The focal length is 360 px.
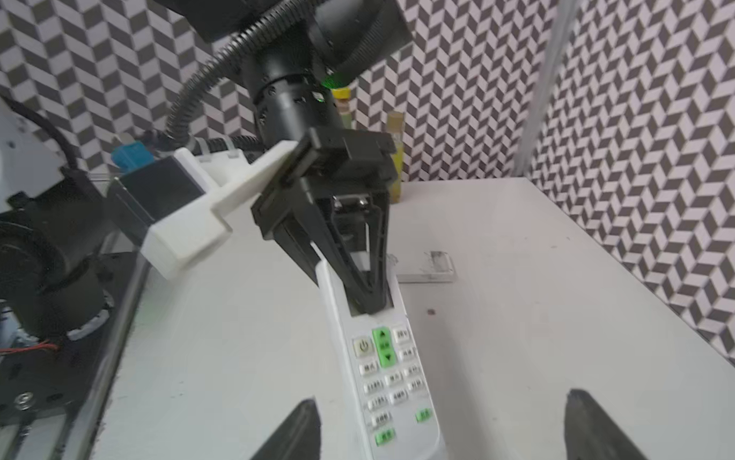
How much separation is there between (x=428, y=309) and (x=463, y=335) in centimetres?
5.3

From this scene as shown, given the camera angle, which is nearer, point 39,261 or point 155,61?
point 39,261

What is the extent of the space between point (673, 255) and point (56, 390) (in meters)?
0.73

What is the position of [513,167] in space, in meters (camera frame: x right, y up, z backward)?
(0.357, 0.142, -0.814)

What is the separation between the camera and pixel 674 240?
459mm

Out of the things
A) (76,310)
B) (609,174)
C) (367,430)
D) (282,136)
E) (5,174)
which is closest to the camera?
(367,430)

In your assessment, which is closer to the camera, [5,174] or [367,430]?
[367,430]

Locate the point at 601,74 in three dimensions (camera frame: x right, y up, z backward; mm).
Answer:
(405, 253, -552)

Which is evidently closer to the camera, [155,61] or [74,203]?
[74,203]

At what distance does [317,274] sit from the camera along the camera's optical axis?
205 mm

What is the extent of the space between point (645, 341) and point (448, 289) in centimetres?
24.7

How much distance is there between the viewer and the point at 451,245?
537 millimetres

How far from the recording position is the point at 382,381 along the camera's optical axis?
18.9 centimetres

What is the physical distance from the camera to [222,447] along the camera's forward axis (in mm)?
307

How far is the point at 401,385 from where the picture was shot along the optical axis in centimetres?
19.3

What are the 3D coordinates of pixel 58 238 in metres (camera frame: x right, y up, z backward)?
(-0.248, -0.005, -0.344)

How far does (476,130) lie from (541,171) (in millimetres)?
164

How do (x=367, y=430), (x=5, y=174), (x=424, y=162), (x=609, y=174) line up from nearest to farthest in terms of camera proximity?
(x=367, y=430) → (x=5, y=174) → (x=609, y=174) → (x=424, y=162)

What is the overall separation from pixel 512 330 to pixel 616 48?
46.6cm

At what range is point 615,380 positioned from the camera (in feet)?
1.18

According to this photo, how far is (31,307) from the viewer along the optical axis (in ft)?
1.23

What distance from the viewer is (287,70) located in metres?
0.22

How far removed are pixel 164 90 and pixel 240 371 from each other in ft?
1.61
